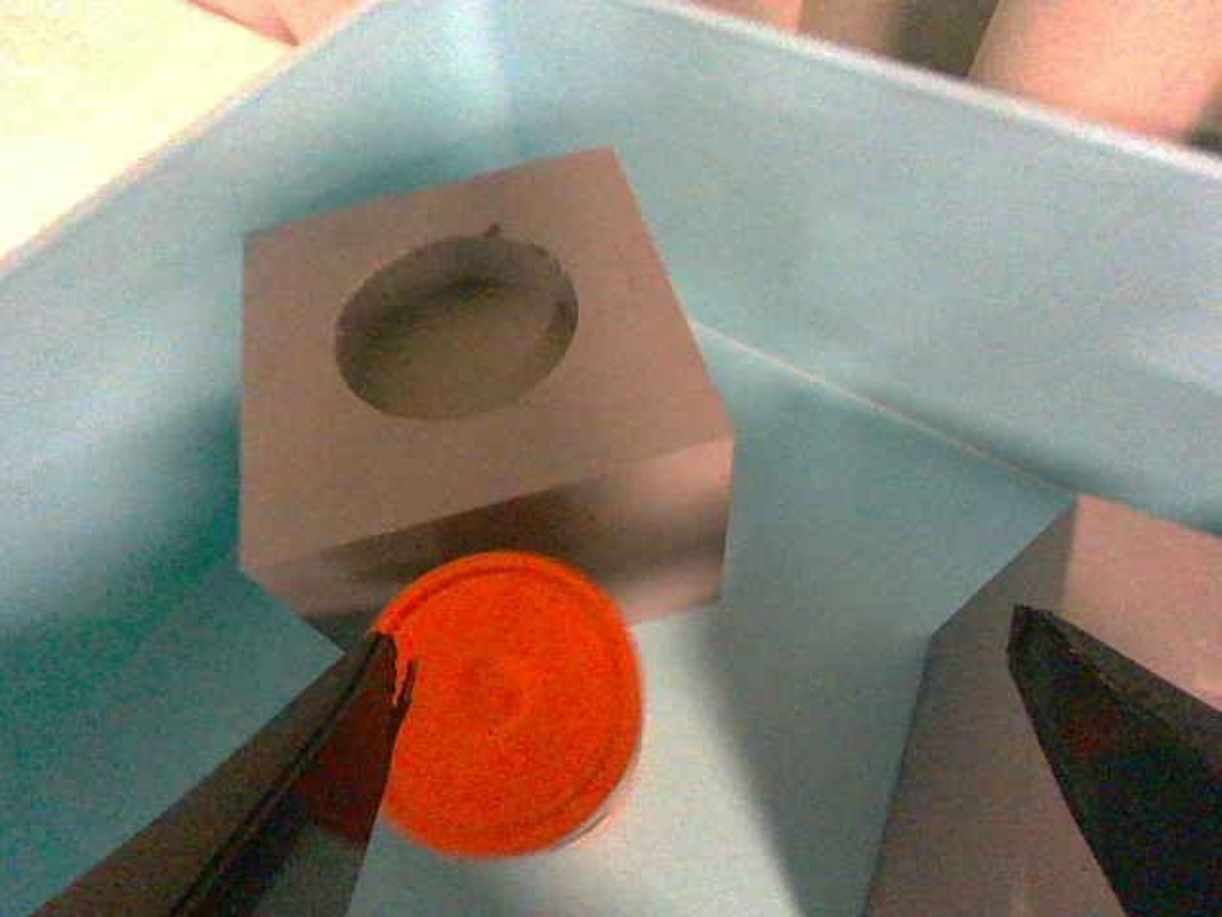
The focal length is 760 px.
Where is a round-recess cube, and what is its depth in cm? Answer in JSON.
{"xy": [478, 402], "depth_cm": 15.6}
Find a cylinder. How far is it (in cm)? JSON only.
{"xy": [506, 698], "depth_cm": 11.7}
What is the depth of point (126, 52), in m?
0.38
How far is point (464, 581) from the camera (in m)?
0.13
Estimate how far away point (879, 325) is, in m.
0.22
